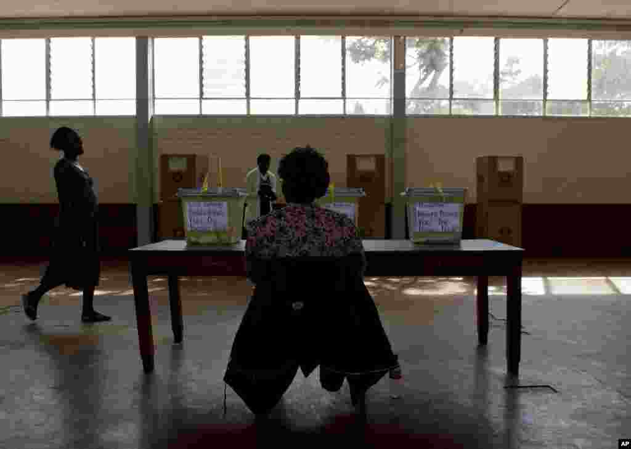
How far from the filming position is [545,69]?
9.83 meters

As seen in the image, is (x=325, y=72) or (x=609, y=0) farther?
(x=325, y=72)

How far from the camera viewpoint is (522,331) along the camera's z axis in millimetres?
4012

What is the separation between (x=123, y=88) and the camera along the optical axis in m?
9.73

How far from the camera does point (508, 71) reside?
32.2 ft

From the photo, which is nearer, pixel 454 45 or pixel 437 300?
pixel 437 300

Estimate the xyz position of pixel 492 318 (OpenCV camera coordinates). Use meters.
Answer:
(1.25, 0.67, 4.44)

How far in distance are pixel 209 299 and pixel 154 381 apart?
8.52ft

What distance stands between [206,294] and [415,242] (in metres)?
3.24

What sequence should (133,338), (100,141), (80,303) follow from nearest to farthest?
(133,338) → (80,303) → (100,141)

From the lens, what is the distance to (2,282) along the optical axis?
679cm

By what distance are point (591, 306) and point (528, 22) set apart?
10.9 feet

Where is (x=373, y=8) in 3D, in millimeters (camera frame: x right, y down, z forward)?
(599, -2223, 6434)

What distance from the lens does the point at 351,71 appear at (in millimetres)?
9773

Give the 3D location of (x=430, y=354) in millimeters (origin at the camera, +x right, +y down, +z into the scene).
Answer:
(630, 712, 3430)

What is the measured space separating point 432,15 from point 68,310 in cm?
464

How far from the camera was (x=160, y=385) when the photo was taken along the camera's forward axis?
9.29 ft

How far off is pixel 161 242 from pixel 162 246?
25cm

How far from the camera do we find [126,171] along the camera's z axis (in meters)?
9.45

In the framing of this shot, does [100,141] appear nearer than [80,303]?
No

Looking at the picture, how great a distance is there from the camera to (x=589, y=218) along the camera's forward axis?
372 inches

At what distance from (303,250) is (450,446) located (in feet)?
2.70

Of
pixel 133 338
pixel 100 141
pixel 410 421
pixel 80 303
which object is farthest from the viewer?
pixel 100 141
